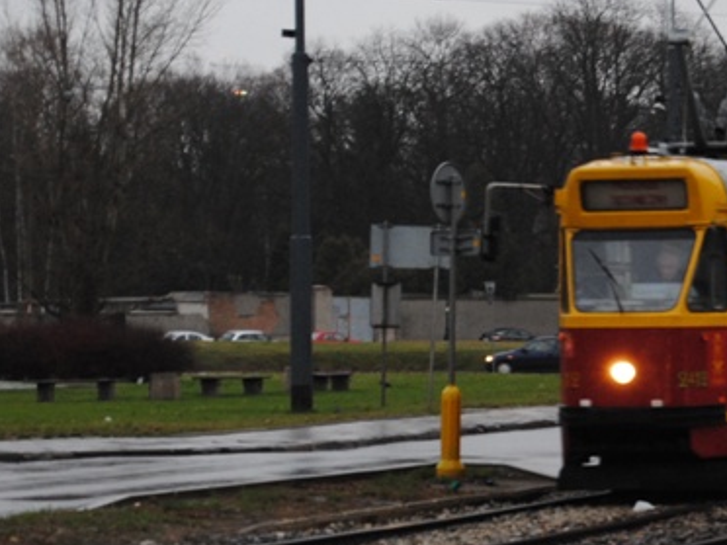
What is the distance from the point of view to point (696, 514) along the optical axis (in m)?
19.1

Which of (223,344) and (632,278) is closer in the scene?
(632,278)

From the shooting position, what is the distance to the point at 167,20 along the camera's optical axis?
2260 inches

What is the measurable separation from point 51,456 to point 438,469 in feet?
22.1

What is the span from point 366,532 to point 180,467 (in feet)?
26.8

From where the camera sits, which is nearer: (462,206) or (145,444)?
(462,206)

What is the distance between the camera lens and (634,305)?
19835 millimetres

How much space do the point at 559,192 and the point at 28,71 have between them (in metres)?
42.7

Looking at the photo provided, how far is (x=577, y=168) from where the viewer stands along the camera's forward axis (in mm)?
20304

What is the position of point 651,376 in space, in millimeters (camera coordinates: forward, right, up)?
(19525, 2727, -978)

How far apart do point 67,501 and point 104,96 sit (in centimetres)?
3864

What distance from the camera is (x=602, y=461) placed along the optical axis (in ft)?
67.2

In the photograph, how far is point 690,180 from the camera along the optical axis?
19606 mm

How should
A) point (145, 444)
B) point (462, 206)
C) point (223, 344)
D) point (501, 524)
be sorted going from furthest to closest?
1. point (223, 344)
2. point (145, 444)
3. point (462, 206)
4. point (501, 524)

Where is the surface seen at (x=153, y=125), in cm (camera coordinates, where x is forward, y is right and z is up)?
(6045, -597, 417)

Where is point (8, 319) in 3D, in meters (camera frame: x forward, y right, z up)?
(64.19, -10.70, -1.45)

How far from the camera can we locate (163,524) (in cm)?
1881

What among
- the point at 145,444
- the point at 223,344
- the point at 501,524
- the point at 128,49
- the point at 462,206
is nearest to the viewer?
the point at 501,524

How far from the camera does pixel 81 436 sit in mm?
31200

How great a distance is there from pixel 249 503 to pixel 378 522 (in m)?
1.71

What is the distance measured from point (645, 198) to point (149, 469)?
25.9 feet

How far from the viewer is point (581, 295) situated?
20.2 metres
